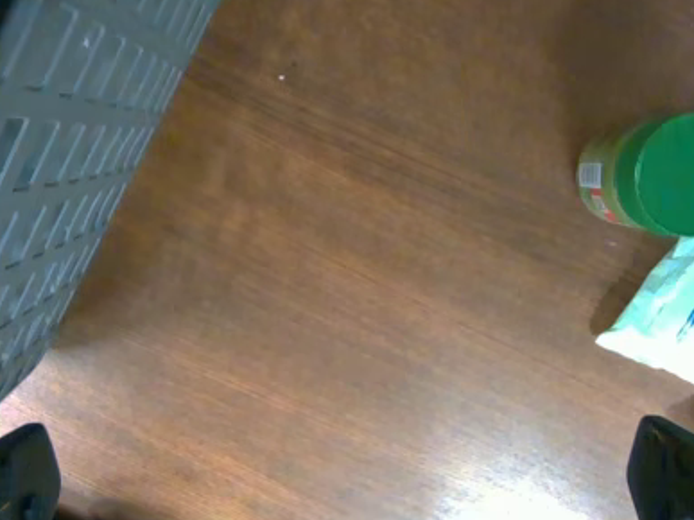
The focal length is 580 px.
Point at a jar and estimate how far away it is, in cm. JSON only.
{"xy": [666, 176], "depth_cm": 30.5}
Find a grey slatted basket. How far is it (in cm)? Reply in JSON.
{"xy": [0, 153], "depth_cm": 18.2}
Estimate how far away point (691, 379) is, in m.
0.38
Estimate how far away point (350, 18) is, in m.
0.38
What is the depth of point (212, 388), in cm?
40.7
